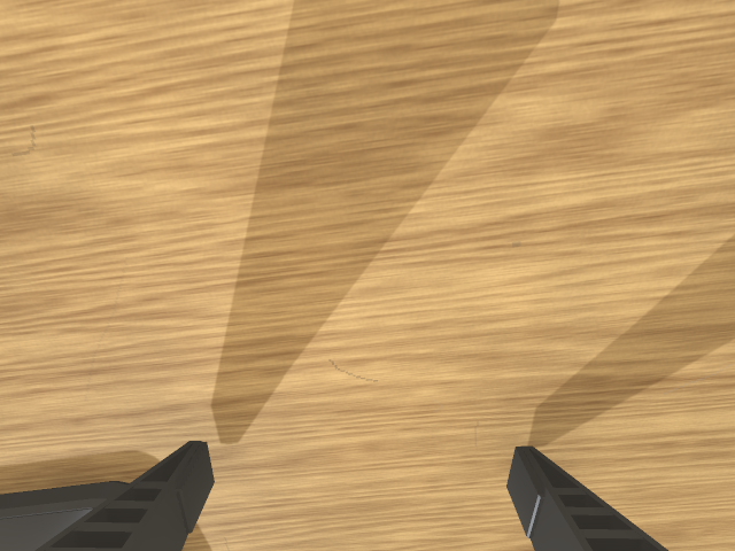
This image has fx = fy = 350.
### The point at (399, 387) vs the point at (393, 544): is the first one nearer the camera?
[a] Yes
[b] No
[a] Yes

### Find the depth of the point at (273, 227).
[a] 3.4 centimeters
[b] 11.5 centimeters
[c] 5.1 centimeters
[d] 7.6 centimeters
[d] 7.6 centimeters

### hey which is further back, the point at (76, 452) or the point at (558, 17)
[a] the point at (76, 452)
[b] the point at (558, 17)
[a] the point at (76, 452)

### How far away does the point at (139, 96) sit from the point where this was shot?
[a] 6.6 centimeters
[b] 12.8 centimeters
[a] 6.6 centimeters

